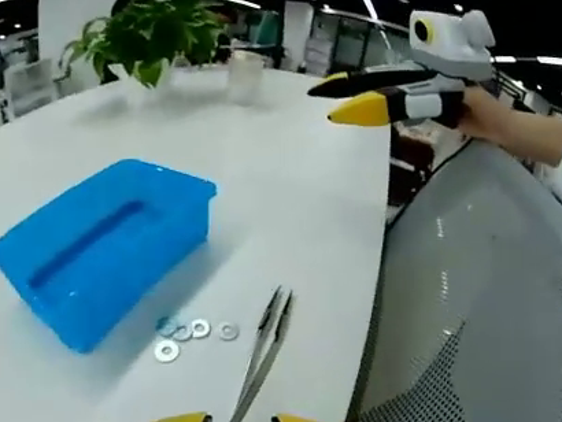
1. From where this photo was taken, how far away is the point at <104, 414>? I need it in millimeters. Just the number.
115
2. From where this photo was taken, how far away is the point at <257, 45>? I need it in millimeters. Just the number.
1498
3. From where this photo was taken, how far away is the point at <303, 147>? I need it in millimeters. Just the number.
494
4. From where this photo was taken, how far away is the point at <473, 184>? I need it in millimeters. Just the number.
234
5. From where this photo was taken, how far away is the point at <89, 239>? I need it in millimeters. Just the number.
229
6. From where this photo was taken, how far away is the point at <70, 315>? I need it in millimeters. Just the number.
125
